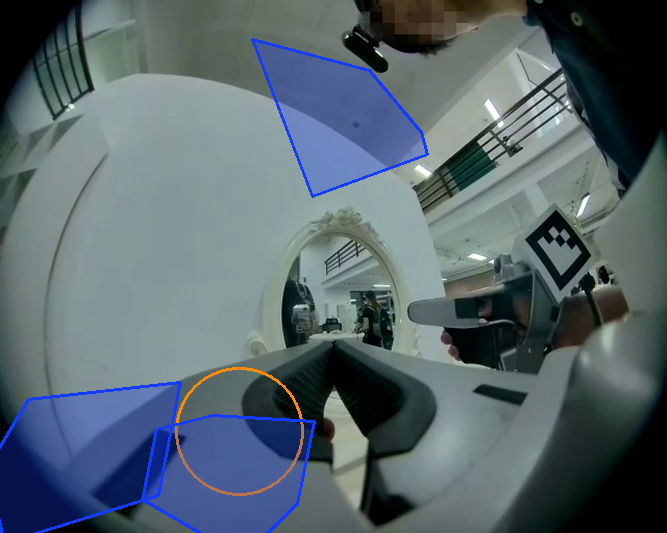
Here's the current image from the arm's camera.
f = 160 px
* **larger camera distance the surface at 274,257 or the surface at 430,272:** The surface at 430,272
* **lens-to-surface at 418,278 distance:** 79 centimeters
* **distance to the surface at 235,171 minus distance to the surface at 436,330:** -20 centimeters
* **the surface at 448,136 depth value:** 184 centimeters
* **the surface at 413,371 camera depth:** 6 centimeters
